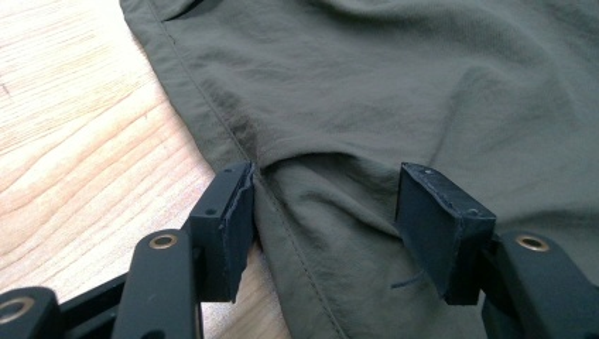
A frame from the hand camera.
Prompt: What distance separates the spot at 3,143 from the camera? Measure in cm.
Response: Roughly 12.3 centimeters from the viewpoint.

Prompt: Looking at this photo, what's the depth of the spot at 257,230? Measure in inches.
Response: About 3.7 inches.

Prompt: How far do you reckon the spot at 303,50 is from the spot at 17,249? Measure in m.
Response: About 0.131 meters apart.

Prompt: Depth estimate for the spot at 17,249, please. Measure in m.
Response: Somewhere near 0.105 meters.

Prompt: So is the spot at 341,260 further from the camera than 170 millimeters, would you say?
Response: No.

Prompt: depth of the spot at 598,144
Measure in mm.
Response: Around 109 millimeters.

